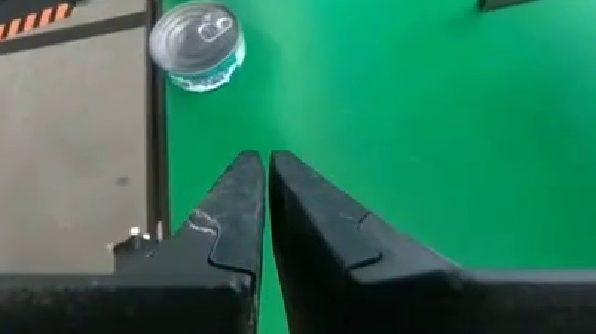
Query: i need the depth for the tin at (x=195, y=39)
Answer in centimetres.
Result: Its depth is about 44.3cm.
Query: Let's figure out how wide the tin at (x=195, y=39) is. Answer in centimetres.
Result: It measures about 8.2cm.
